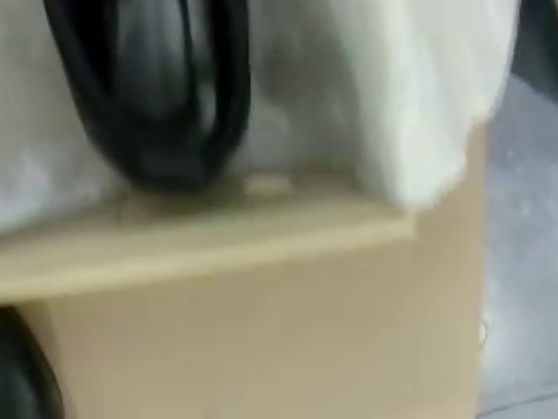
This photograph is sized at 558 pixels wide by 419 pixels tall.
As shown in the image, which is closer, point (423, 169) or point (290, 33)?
point (423, 169)

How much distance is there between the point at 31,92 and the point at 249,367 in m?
0.192

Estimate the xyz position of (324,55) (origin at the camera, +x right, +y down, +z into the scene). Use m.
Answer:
(0.019, -0.062, 0.293)

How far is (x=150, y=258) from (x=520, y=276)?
131.1 cm

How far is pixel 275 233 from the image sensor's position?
9.93 inches

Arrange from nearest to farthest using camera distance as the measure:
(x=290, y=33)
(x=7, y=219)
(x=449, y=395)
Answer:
(x=7, y=219) → (x=290, y=33) → (x=449, y=395)

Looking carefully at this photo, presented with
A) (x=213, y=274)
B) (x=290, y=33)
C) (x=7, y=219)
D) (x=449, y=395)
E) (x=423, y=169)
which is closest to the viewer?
(x=423, y=169)

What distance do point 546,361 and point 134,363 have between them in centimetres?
132.9

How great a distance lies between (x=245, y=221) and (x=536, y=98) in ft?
3.923

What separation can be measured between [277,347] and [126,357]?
0.269 feet

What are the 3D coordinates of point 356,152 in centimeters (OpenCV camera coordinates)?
(3.0, -2.2, 28.5)

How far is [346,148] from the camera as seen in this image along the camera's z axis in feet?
0.975

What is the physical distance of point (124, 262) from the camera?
0.244m

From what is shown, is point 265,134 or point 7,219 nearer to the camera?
point 7,219

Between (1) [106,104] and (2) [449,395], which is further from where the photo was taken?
(2) [449,395]

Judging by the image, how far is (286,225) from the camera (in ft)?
0.846

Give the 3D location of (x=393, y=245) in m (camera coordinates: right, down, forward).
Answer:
(0.061, 0.019, 0.387)

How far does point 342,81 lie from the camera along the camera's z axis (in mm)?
282

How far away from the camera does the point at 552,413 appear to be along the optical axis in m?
1.556

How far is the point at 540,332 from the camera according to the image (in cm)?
148.7

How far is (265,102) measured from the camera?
34.2cm

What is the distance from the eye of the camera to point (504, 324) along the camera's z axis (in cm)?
146.5

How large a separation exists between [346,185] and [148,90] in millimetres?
85
